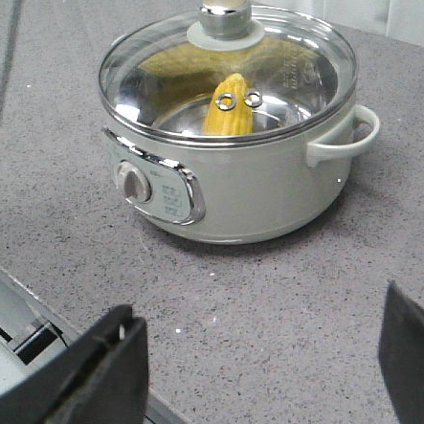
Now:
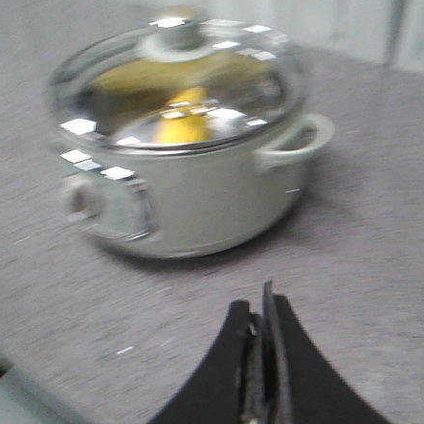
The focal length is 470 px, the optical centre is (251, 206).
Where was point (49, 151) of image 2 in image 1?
[96, 132]
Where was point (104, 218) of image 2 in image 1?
[153, 204]
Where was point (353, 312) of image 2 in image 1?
hidden
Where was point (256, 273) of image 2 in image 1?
[303, 263]
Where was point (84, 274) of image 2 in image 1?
[134, 256]
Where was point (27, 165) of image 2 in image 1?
[75, 144]
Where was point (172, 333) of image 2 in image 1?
[220, 319]
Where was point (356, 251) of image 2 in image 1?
[404, 244]
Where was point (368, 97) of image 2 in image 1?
[417, 83]
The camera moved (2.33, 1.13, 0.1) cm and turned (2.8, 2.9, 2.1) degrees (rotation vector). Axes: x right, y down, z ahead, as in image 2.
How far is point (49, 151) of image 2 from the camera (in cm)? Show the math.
In image 1: (96, 132)
Lens distortion: small
Corrected for the turn = (96, 132) rotated by (-2.8, -2.9, -2.1) degrees = (68, 160)
Shift in x = 68 - 49 = 19 px
Pixels from centre = 68 - 251 = -183 px
Depth = (focal length · move right - pixels from centre · move ahead) / shift = (470 · 2.33 - (-183) · 0.1) / 19 = (1095.1 - (-18.3)) / 19 = 1113.4 / 19 = 58.6 cm
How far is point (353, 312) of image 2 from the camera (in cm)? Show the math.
In image 1: hidden, so can't triangulate
Estimated depth ≈ 40.9 cm
